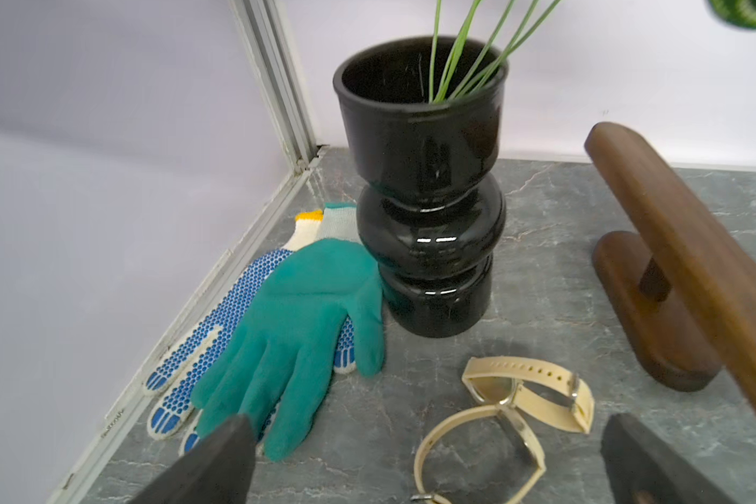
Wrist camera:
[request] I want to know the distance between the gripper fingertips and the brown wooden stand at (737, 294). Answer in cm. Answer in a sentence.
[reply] From the end effector fingertips to the brown wooden stand at (737, 294) it is 19 cm.
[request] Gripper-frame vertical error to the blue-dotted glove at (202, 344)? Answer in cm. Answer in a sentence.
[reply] The up/down offset of the blue-dotted glove at (202, 344) from the tool axis, in the gripper's own frame, is 12 cm down.
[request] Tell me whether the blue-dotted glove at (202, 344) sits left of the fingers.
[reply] yes
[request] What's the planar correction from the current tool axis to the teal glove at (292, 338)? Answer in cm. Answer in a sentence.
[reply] Aligning the claw with the teal glove at (292, 338) in the gripper's frame takes 10 cm left and 10 cm down.
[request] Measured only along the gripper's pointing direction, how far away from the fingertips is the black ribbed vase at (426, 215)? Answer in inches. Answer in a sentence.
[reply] Along where the gripper points, the separation between its tips and the black ribbed vase at (426, 215) is 5 in.
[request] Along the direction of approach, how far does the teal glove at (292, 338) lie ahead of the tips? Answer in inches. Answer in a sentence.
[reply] Along the tool axis, the teal glove at (292, 338) sits beyond the tool tip by 6 in.
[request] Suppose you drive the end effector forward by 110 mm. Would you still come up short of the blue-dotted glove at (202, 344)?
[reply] yes
